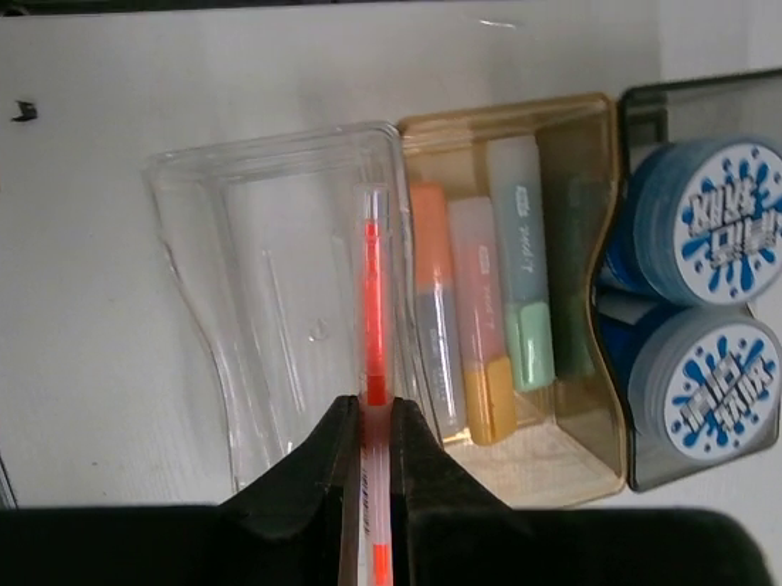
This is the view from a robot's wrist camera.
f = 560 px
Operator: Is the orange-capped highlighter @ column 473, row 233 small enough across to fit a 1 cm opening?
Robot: no
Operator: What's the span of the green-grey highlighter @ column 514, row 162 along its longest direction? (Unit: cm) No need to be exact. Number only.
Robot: 11
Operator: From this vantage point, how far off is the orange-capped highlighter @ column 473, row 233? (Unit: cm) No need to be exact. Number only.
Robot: 24
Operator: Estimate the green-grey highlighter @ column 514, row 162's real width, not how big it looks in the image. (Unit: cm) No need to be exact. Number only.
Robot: 2
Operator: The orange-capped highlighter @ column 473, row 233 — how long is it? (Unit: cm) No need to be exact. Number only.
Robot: 11
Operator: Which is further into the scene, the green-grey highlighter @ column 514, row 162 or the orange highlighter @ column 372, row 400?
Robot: green-grey highlighter
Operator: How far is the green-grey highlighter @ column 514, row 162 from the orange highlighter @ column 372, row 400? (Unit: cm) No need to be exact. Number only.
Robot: 15
